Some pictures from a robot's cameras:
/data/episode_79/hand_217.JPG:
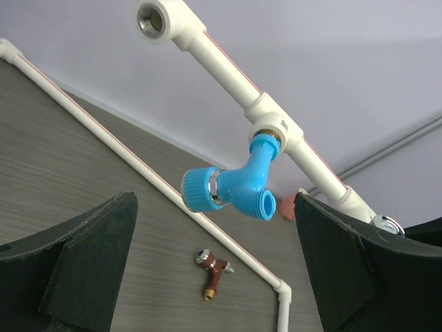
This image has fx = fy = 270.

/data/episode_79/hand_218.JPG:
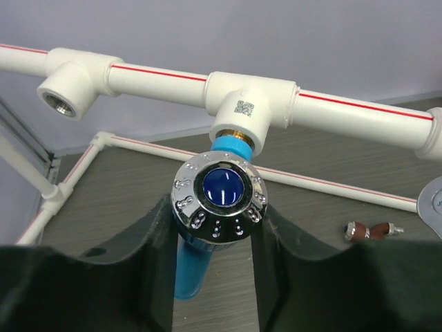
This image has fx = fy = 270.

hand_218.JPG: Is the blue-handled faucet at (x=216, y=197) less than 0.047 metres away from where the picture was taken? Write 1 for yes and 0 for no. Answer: 0
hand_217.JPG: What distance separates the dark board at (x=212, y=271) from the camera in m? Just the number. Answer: 0.598
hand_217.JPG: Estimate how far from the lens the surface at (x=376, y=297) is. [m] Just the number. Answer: 0.074
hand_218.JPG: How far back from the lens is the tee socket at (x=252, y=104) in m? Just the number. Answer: 0.176
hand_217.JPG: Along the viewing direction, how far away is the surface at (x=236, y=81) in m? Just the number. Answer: 0.266
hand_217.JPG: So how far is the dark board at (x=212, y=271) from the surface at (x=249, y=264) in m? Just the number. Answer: 0.144
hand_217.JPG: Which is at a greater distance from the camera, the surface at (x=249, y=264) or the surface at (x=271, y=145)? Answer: surface at (x=249, y=264)
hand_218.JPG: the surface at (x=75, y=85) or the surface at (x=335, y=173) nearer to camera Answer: surface at (x=75, y=85)
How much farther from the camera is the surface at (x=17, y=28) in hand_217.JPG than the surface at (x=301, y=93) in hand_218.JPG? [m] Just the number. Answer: 0.359
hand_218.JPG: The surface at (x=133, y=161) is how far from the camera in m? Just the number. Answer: 0.660
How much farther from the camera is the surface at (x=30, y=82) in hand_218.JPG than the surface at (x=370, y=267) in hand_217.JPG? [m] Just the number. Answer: 0.480
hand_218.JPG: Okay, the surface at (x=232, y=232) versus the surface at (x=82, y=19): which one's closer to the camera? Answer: surface at (x=232, y=232)
